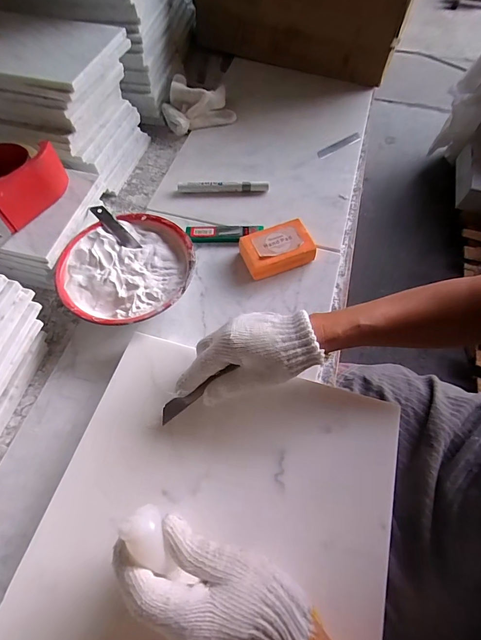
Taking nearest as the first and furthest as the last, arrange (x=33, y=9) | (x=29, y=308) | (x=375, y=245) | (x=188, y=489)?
(x=188, y=489) < (x=29, y=308) < (x=33, y=9) < (x=375, y=245)

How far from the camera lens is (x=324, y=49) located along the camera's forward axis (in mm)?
704

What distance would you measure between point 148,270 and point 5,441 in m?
0.250

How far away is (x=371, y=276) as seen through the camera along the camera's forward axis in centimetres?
147.7

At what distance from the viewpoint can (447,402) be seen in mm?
458

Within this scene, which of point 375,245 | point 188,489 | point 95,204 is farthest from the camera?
point 375,245

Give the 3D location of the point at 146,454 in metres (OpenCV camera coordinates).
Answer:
(-0.092, 0.132, 0.348)

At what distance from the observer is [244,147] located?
0.615 m

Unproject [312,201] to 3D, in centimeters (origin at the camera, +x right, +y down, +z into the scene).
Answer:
(11.3, -18.6, 55.1)

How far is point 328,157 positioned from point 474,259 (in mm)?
1023

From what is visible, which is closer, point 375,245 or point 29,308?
point 29,308

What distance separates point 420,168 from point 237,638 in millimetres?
1824

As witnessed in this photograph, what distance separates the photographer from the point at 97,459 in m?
0.348

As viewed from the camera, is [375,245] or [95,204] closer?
[95,204]

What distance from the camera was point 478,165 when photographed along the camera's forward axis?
130.1 cm

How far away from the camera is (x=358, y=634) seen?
0.277 metres

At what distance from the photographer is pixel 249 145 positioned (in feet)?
2.020

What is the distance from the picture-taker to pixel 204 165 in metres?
0.588

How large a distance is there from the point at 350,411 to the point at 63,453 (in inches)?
12.10

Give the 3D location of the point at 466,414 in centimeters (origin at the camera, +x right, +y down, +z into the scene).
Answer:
(28.2, 11.8, 44.2)

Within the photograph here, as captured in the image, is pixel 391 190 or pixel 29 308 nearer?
pixel 29 308

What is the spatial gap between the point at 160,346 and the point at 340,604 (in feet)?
0.949

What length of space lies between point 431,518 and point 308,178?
49.1cm
